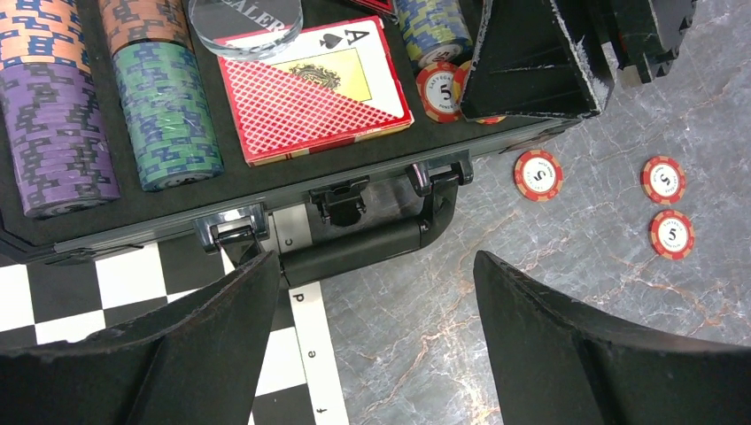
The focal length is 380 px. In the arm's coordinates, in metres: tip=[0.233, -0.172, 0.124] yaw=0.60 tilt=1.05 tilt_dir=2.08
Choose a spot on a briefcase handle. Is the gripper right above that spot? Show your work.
Briefcase handle: at (354, 248)
Spot straight below the gripper: (354, 266)
Error right in the image: about -0.001 m
Error up in the image: about 0.011 m
Image right, in the arm's axes = (cos(yaw), sin(yaw)) = (cos(0.60), sin(0.60)) = (0.825, 0.565)
Image up, in the arm's axes = (-sin(yaw), cos(yaw)) = (-0.565, 0.825)
Move = error right * image right + error up * image up = -0.001 * (0.825, 0.565) + 0.011 * (-0.565, 0.825) = (-0.007, 0.009) m
Target = tip + move = (0.233, -0.172) + (-0.007, 0.009) = (0.226, -0.163) m
Distance to move = sqrt((-0.007)^2 + 0.009^2) = 0.011 m
Lined up (within 0.02 m)? 0.011 < 0.02, so yes
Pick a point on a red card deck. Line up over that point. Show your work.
Red card deck: at (319, 97)
Spot straight below the gripper: (354, 266)
Error right in the image: about -0.024 m
Error up in the image: about 0.087 m
Image right, in the arm's axes = (cos(yaw), sin(yaw)) = (cos(0.60), sin(0.60)) = (0.825, 0.565)
Image up, in the arm's axes = (-sin(yaw), cos(yaw)) = (-0.565, 0.825)
Move = error right * image right + error up * image up = -0.024 * (0.825, 0.565) + 0.087 * (-0.565, 0.825) = (-0.069, 0.058) m
Target = tip + move = (0.233, -0.172) + (-0.069, 0.058) = (0.164, -0.114) m
Distance to move = sqrt((-0.069)^2 + 0.058^2) = 0.090 m
Already lined up (within 0.02 m)? 0.090 >= 0.02, so no
